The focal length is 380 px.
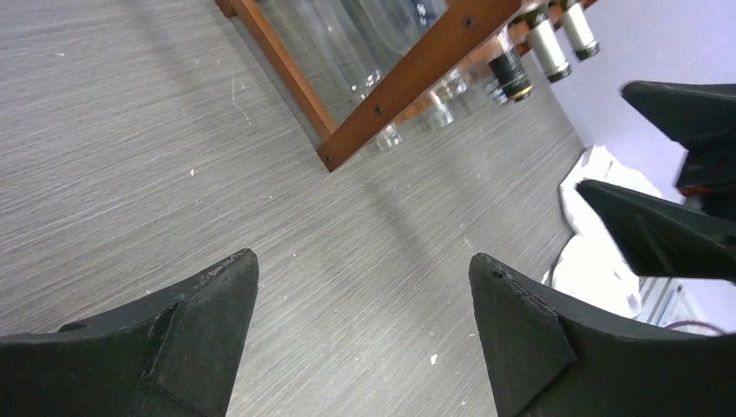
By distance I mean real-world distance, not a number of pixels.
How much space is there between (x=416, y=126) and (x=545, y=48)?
17.6 cm

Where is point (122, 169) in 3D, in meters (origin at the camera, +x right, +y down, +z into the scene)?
(-0.213, -0.036, 0.323)

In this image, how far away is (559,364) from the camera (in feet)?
0.253

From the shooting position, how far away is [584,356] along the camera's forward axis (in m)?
0.068

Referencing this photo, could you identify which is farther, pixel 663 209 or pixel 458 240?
pixel 458 240

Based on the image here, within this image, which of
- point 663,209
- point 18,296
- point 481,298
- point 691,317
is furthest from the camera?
point 691,317

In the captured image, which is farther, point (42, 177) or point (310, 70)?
point (310, 70)

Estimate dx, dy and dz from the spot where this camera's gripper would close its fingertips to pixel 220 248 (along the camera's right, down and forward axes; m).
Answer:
(-0.133, 0.017, 0.196)

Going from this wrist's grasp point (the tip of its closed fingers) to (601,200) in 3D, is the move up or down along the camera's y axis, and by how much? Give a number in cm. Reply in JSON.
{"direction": "up", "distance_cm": 2.5}

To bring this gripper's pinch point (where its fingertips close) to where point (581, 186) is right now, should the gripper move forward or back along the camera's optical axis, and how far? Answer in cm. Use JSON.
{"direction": "forward", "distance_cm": 9.8}

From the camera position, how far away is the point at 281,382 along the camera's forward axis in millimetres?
340

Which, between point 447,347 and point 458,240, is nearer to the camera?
point 447,347

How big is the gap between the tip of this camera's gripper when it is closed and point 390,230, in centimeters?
29.2

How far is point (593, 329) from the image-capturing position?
0.222ft

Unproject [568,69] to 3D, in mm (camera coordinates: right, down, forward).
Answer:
(238, -167, 440)

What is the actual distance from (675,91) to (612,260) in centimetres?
43.8

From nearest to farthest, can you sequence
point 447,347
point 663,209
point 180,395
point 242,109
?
1. point 180,395
2. point 663,209
3. point 242,109
4. point 447,347

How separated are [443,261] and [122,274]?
0.337 metres

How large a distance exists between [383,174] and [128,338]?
39.8 centimetres

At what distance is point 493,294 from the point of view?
0.117 meters

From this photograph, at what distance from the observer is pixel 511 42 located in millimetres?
388

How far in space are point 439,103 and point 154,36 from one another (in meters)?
0.322

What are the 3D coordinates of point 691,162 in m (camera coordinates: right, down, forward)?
(0.243, -0.037, 0.278)

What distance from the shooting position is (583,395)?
0.225 ft

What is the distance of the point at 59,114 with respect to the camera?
0.311m

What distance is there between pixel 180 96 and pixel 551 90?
0.630 m

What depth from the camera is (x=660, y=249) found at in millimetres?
232
